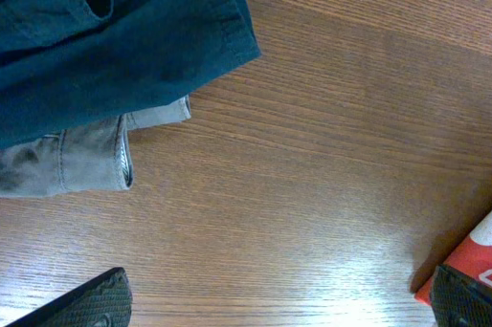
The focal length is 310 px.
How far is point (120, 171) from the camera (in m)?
0.187
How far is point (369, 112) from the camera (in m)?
0.254
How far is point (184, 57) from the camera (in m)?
0.153
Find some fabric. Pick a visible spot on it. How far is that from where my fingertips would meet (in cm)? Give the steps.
Where the fingertips would meet: pixel (279, 282), depth ≈ 9.5 cm
Fabric: pixel (117, 71), depth ≈ 15.5 cm
Ahead = object depth - fingertip depth = 15.5 - 9.5 = 6.0 cm
Right of the fingertips ≈ -8.2 cm
Down from the fingertips ≈ -8.5 cm
Total distance = sqrt(ahead^2 + right^2 + down^2) = sqrt(6.0^2 + (-8.2)^2 + (-8.5)^2) = 13.2 cm
